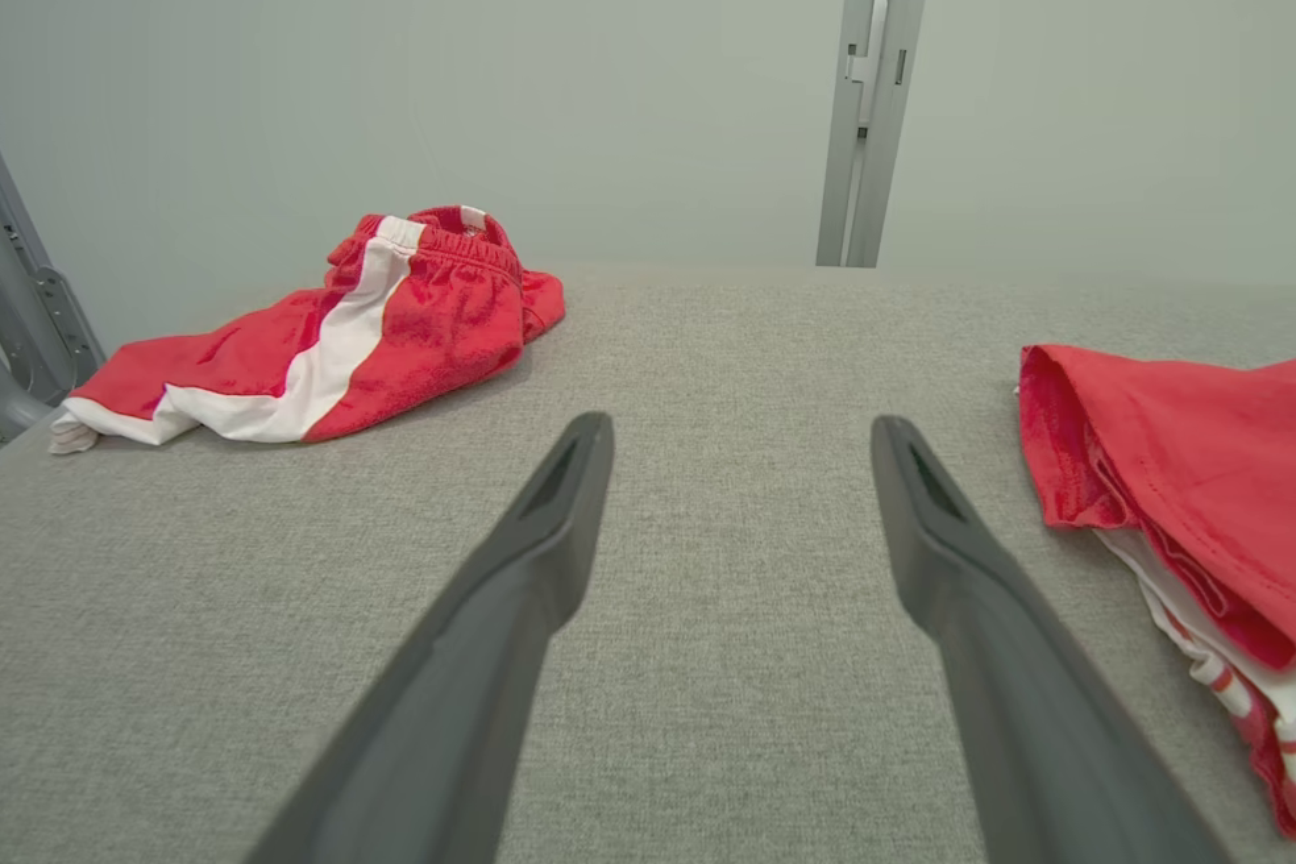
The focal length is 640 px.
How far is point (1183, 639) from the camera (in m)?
0.21
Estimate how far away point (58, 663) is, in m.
0.20
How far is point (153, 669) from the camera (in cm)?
19.9
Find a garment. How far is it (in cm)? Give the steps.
Location: (414, 327)
Edges: (52, 450), (518, 260)
Apparent size = √((518 - 52)² + (450 - 260)²) = 503 px
Physical size ≈ 23.6 cm
Depth = focal length × physical size / apparent size = 640 × 23.6 / 503 = 30.0 cm
